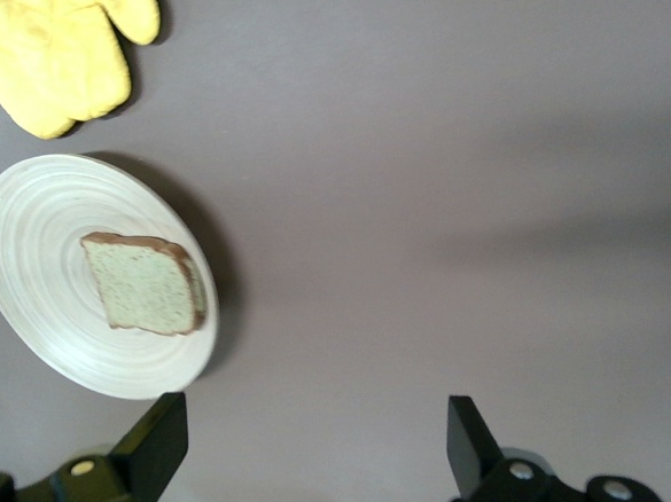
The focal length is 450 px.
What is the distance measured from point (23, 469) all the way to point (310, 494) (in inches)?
19.69

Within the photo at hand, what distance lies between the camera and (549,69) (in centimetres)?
33.6

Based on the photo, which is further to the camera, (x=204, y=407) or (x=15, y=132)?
(x=204, y=407)

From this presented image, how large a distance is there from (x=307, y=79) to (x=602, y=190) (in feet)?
0.880

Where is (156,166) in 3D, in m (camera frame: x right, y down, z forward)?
(-0.185, -0.087, 0.463)

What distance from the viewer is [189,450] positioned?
0.616m

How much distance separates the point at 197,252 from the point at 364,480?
34.9cm

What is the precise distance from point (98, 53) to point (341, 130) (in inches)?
9.17

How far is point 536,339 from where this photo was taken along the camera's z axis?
16.65 inches

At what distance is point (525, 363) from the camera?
1.427 ft

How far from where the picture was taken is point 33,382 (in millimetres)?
650

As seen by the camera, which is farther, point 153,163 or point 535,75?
point 153,163

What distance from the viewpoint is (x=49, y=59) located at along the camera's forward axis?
1.365 feet

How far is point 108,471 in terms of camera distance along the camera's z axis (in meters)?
0.109

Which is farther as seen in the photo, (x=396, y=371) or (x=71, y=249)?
(x=71, y=249)

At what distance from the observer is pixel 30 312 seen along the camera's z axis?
559mm

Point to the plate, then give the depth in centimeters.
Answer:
(38, 230), 50.8 centimeters

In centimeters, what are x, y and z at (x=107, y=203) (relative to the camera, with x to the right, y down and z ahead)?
(-23.8, -5.0, 46.9)
